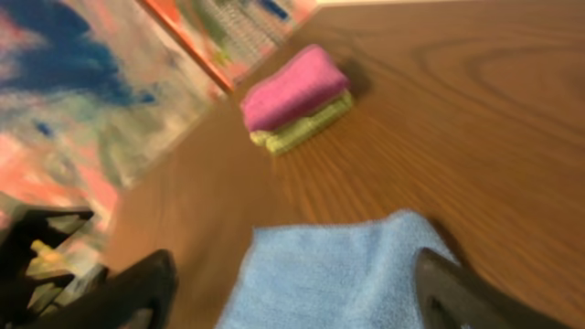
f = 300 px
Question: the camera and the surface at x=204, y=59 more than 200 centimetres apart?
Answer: no

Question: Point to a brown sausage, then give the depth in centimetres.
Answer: I can't see the brown sausage here.

